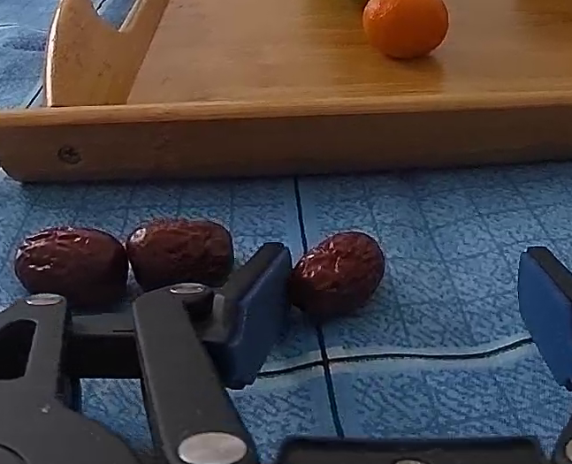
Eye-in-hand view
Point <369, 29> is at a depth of 26.9 cm.
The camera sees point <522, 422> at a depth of 13.6 cm.
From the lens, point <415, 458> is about 6.5 cm away.
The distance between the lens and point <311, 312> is 16.3 cm.
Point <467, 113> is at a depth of 20.6 cm.
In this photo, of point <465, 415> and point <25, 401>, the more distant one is point <465, 415>.
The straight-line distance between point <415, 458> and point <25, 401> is 4.5 cm.
